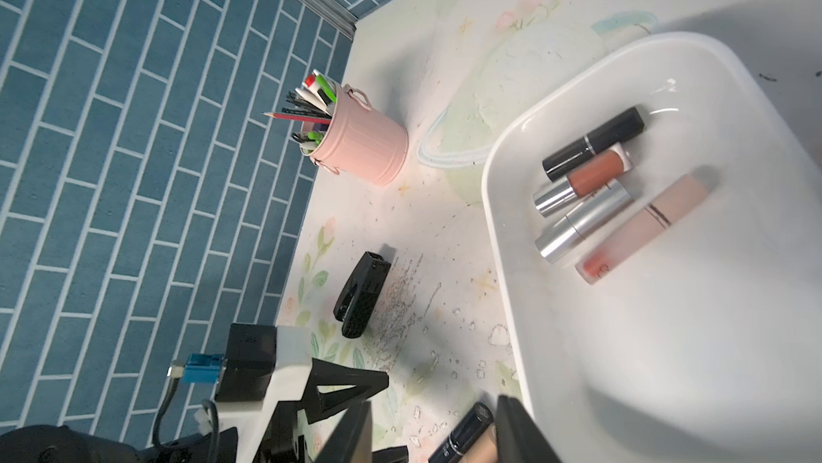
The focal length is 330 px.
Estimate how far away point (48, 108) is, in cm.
47.5
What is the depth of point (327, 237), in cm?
57.5
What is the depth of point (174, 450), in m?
0.192
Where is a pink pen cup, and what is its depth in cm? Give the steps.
Position in the image: (363, 147)
Edge pixels: (329, 124), (406, 156)
Apparent size = √((406 - 329)² + (156 - 124)²) = 83 px
Real size ≈ 11.5 cm
Depth = focal length · real size / apparent size = 330 · 11.5 / 83 = 45.7 cm
